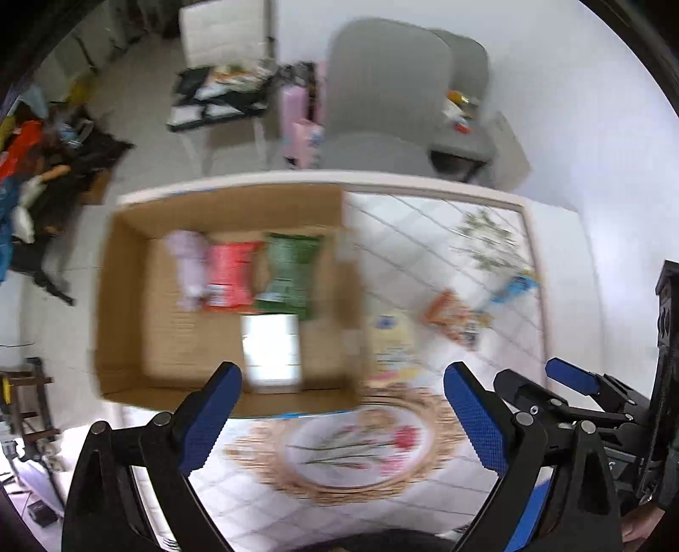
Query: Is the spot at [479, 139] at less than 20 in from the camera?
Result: No.
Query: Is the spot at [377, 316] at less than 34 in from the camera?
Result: Yes.
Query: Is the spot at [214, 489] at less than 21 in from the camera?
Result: Yes.
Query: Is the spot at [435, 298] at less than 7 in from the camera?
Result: No.
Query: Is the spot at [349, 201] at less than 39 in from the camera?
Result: Yes.
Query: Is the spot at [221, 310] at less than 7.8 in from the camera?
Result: No.
